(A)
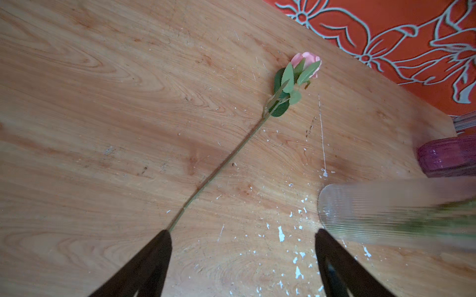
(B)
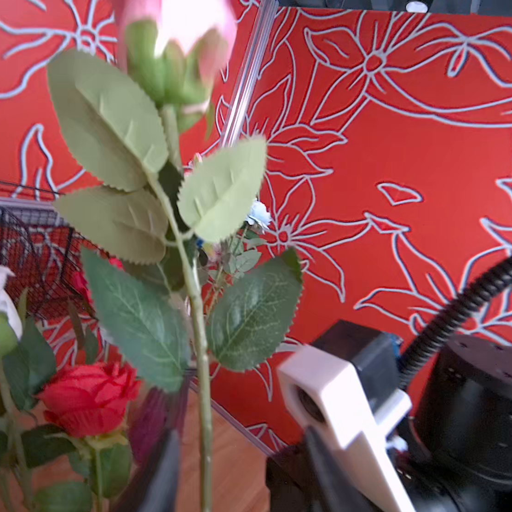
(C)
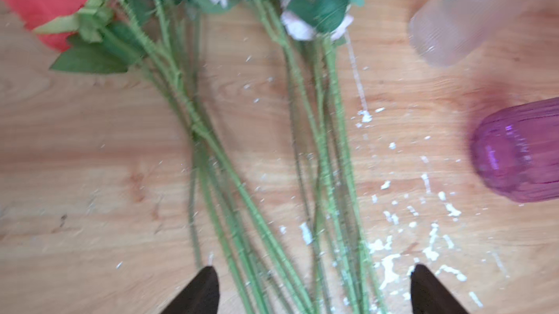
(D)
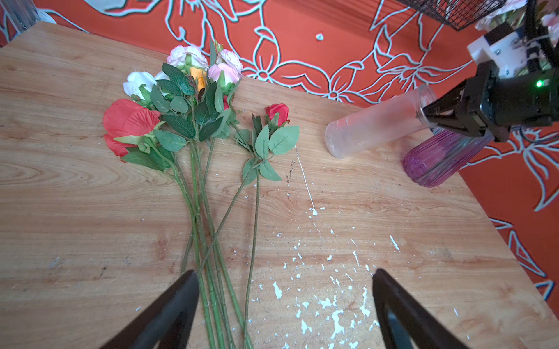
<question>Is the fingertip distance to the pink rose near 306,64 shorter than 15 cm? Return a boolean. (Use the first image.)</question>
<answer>false</answer>
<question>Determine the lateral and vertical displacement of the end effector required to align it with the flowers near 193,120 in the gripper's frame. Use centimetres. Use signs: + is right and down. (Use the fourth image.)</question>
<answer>(-15.8, 0.0)</answer>
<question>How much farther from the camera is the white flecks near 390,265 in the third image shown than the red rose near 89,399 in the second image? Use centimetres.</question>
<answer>4.0</answer>
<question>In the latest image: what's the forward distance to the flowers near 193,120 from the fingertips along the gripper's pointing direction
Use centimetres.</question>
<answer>29.1</answer>
